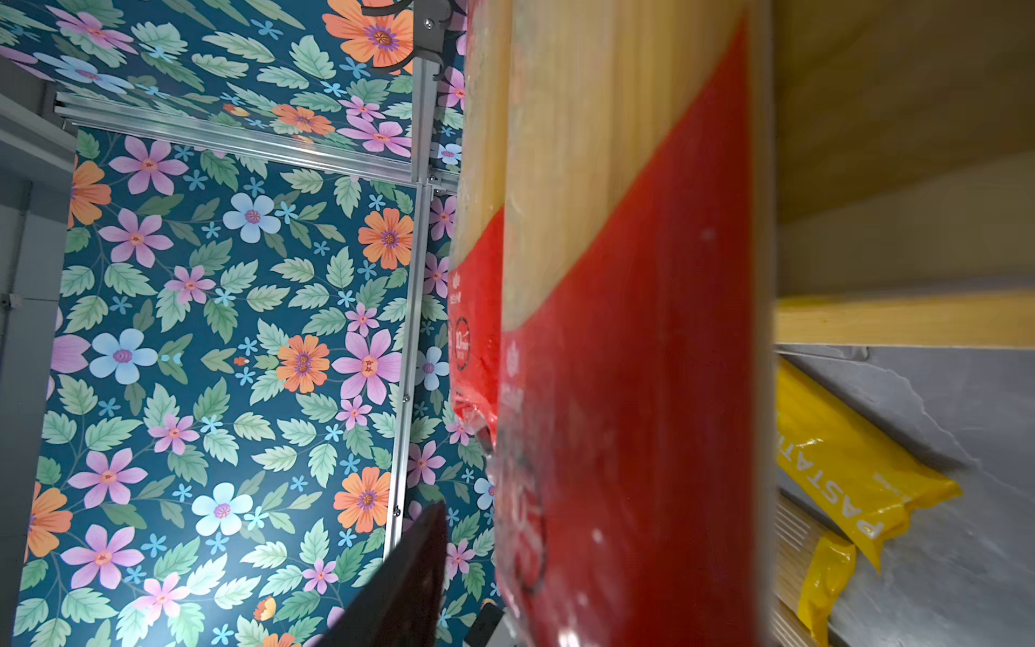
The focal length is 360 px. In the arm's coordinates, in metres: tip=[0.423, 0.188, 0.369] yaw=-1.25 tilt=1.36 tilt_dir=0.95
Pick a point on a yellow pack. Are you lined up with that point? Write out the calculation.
Yellow pack: pixel (864, 479)
Going straight down, the gripper lands at: (537, 518)
Gap right in the image ≈ -0.113 m (measured in the arm's xy plane; from this camera angle, the point appears right of the landing spot)
Gap up in the image ≈ 0.014 m
Image right, in the arm's axes = (cos(yaw), sin(yaw)) = (cos(-1.25), sin(-1.25)) = (0.315, -0.949)
Image up, in the arm's axes = (-sin(yaw), cos(yaw)) = (0.949, 0.315)
Move = gap right · image right + gap up · image up = -0.113 · (0.315, -0.949) + 0.014 · (0.949, 0.315) = (-0.022, 0.112) m
Goal = tip + move = (0.423, 0.188) + (-0.022, 0.112) = (0.401, 0.300) m
Distance to move = √((-0.022)² + 0.112²) = 0.114 m
Lined up (within 0.02 m)? 0.114 ≥ 0.02, so no
